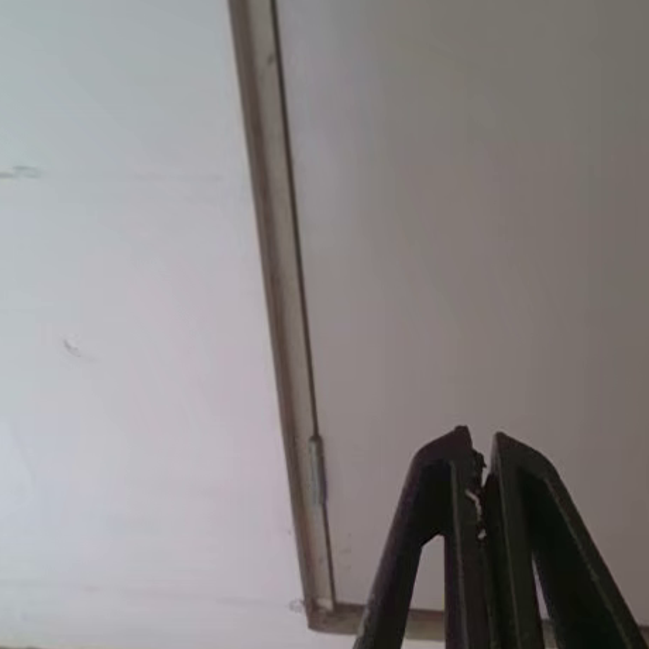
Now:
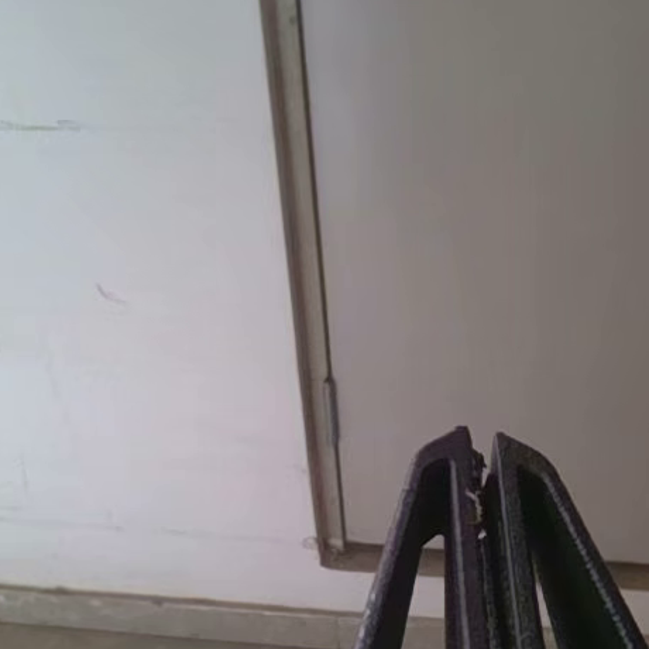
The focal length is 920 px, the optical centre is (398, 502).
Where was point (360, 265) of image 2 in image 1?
[348, 318]
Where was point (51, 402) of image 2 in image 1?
[16, 461]
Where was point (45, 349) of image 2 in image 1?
[8, 405]
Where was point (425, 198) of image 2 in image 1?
[418, 247]
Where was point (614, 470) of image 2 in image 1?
[623, 530]
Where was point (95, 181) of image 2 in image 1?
[56, 230]
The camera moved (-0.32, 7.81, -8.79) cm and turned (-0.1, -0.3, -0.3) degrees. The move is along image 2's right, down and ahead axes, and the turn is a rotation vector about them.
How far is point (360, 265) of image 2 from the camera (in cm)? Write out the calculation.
Match in image 1: (348, 318)
Lens distortion: small
Without the rotation = (348, 318) rotated by (0.1, 0.3, 0.3) degrees = (354, 316)
Parallax in y = 316 - 265 = 51 px
Pixels from centre = 316 - 502 = -186 px
Depth = (focal length * move down - pixels from centre * move ahead) / parallax = (920 * 7.81 - (-186) * (-8.79)) / 51 = (7185.2 - 1634.94) / 51 = 5550.26 / 51 = 108.8 cm
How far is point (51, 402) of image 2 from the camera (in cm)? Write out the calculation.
Match in image 1: (16, 461)
Lens distortion: small
Without the rotation = (16, 461) rotated by (0.1, 0.3, 0.3) degrees = (22, 457)
Parallax in y = 457 - 402 = 55 px
Pixels from centre = 457 - 502 = -45 px
Depth = (focal length * move down - pixels from centre * move ahead) / parallax = (920 * 7.81 - (-45) * (-8.79)) / 55 = (7185.2 - 395.55) / 55 = 6789.65 / 55 = 123.4 cm
